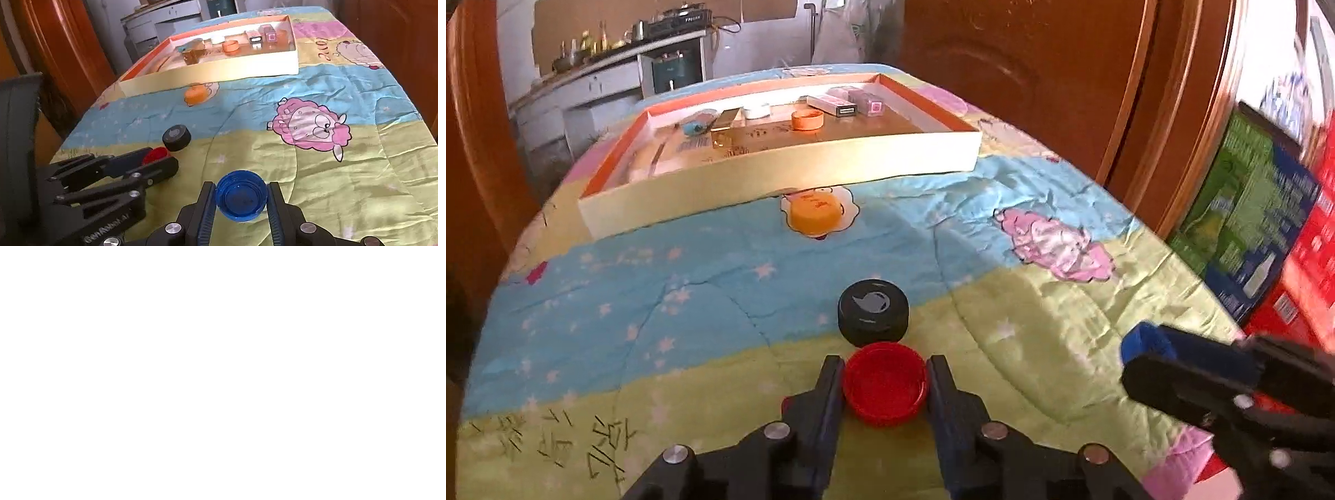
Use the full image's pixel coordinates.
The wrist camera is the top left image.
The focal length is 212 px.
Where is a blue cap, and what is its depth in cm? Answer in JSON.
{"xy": [241, 200], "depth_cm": 12.1}
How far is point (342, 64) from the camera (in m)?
0.270
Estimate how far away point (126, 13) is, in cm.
207.8
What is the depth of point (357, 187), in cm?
13.7
